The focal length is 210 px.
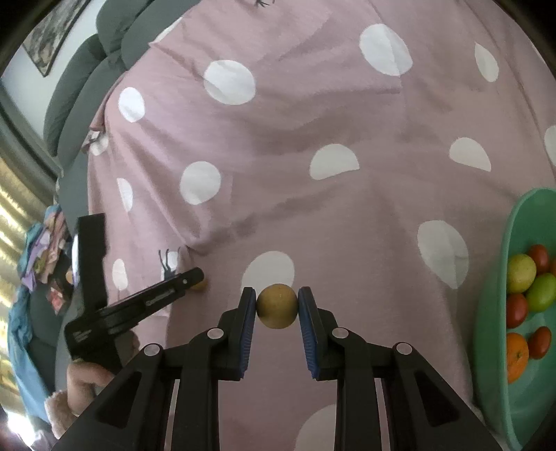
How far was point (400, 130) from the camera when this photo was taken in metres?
0.224

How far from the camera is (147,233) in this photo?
329 mm

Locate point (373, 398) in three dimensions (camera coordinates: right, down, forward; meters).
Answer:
(0.028, 0.047, 0.045)

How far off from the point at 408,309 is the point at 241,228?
21.3cm

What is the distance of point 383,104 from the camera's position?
0.207m

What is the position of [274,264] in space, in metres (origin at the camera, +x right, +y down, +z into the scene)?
(-0.003, 0.030, 0.247)

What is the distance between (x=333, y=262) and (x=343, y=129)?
0.567ft

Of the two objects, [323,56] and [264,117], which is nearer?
[323,56]

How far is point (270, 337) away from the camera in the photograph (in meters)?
0.197

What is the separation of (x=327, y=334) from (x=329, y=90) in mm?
254

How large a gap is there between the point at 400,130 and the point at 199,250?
0.328m

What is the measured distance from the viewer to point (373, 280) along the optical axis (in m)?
0.177

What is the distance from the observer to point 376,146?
9.70 inches

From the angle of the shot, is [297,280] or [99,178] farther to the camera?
[99,178]

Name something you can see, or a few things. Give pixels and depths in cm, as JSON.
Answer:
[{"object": "small round yellow-brown fruit", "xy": [277, 306], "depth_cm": 10.9}]

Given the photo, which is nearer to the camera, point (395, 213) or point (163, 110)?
point (395, 213)

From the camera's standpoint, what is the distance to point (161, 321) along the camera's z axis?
27.7cm

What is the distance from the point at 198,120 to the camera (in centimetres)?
25.7
